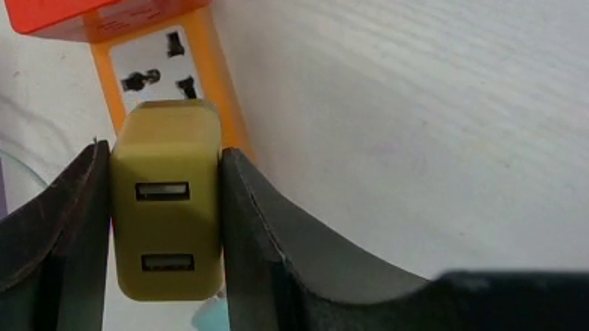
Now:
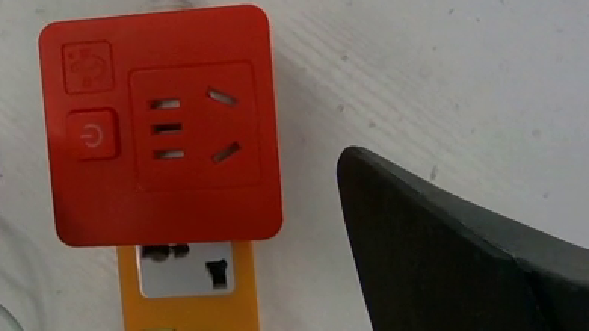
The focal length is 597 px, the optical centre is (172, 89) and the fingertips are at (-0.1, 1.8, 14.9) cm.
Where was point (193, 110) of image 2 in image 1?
out of view
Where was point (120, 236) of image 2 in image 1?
[56, 14]
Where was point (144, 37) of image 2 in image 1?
out of view
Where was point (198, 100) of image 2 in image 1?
out of view
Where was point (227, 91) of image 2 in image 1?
out of view
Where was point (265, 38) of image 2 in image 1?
out of view
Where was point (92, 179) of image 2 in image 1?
out of view
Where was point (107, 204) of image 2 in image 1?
out of view
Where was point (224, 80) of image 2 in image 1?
out of view
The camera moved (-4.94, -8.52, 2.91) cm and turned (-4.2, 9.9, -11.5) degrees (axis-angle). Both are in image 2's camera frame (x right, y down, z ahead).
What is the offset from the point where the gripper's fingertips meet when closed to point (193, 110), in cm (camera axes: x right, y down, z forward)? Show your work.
Match in image 1: out of view, so can't triangulate
Estimated depth ≈ 14.7 cm
Right of the camera = (x − centre x) × depth ÷ focal length = (193 − 172) × 14.7 ÷ 597 = 0.5 cm
Down from the camera = (y − centre y) × depth ÷ focal length = (110 − 89) × 14.7 ÷ 597 = 0.5 cm
Offset = (right, down, depth) − fingertips = (0.5, 0.5, 14.7) − (-0.1, 1.8, 14.9) = (0.6, -1.3, -0.2) cm
Would closing now pinch that exact spot? maybe
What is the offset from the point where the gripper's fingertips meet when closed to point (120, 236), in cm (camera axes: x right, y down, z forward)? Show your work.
Match in image 1: (56, 14)
Lens distortion: small
Without the rotation = (56, 14) rotated by (4.2, -9.9, 11.5) degrees = (-34, -69)
Disparity in y = -69 − 236 = -305 px
Pixels from centre = -69 − 89 = -158 px
Depth = (focal length × move down − pixels from centre × move ahead) ÷ disparity = (597 × (-8.52) − (-158) × 2.91) ÷ (-305) = (-5086.44 − (-459.78)) ÷ (-305) = -4626.66 ÷ (-305) = 15.2 cm
Right of the camera = (x − centre x) × depth ÷ focal length = (120 − 172) × 15.2 ÷ 597 = -1.3 cm
Down from the camera = (y − centre y) × depth ÷ focal length = (236 − 89) × 15.2 ÷ 597 = 3.7 cm
Offset = (right, down, depth) − fingertips = (-1.3, 3.7, 15.2) − (-0.1, 1.8, 14.9) = (-1.2, 1.9, 0.3) cm
Would closing now pinch that exact spot? maybe
